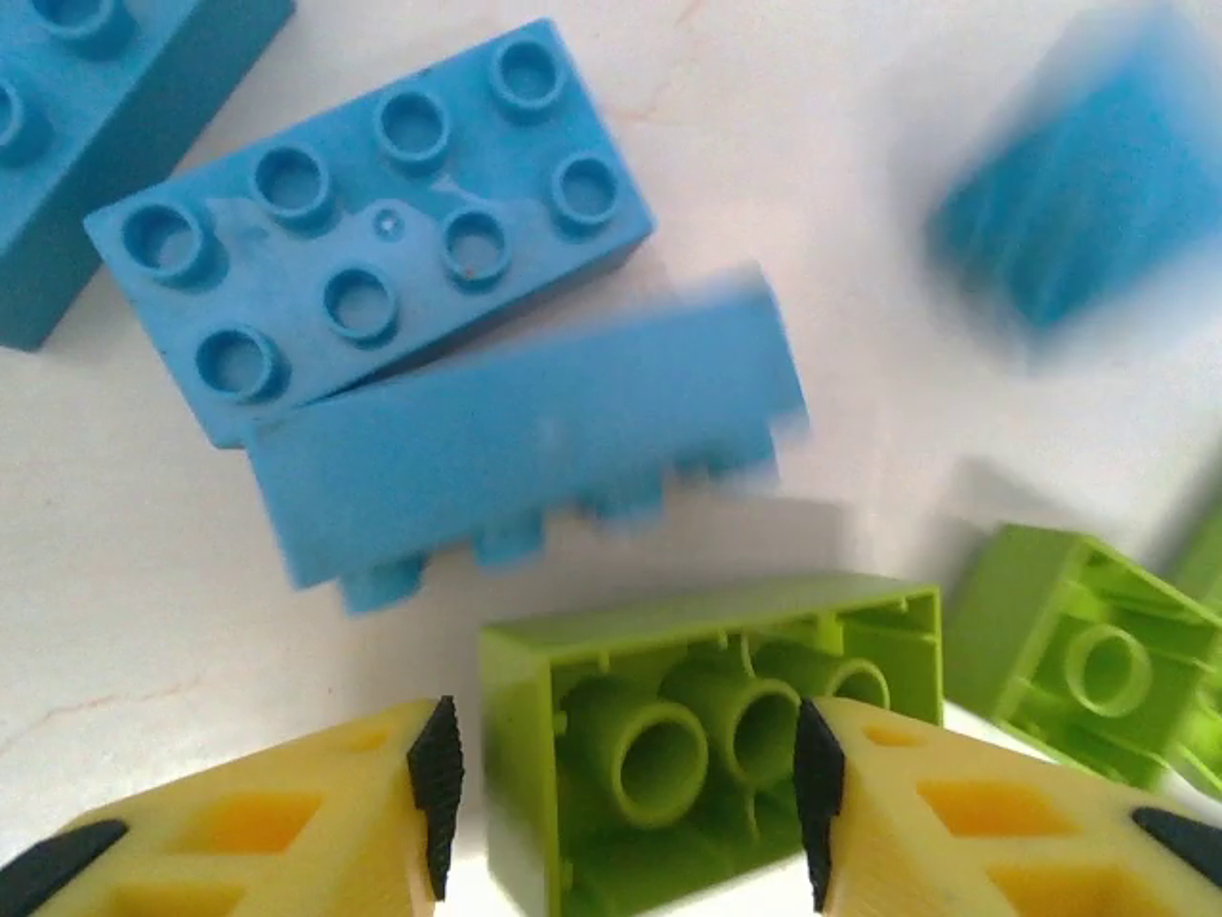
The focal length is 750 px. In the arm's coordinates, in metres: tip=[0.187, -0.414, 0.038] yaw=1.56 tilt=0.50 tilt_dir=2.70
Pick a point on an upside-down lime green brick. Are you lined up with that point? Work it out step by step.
Upside-down lime green brick: pixel (707, 726)
Spot straight below the gripper: (624, 737)
Offset right in the picture ≈ 0.012 m
Offset up in the picture ≈ -0.001 m
Picture right, in the arm's axes = (cos(yaw), sin(yaw)) = (cos(1.56), sin(1.56)) = (0.011, 1.000)
Picture up, in the arm's axes = (-sin(yaw), cos(yaw)) = (-1.000, 0.011)
Move = offset right × picture right + offset up × picture up = 0.012 × (0.011, 1.000) + (-0.001) × (-1.000, 0.011) = (0.001, 0.012) m
New position = tip + move = (0.187, -0.414) + (0.001, 0.012) = (0.188, -0.402) m
Length of the move = √(0.001² + 0.012²) = 0.012 m
Lined up (within 0.02 m)? 0.012 < 0.02, so yes
